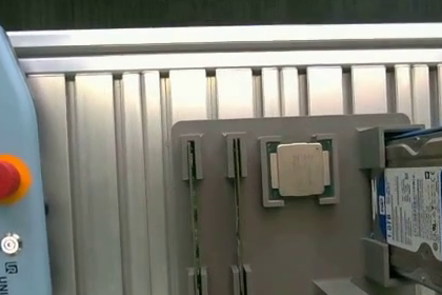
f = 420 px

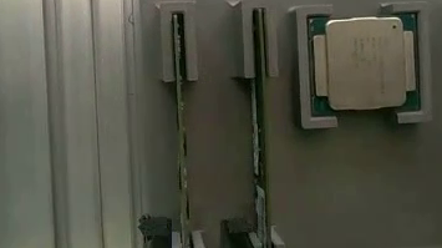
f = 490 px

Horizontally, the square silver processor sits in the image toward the right.
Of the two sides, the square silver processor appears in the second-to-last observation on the right.
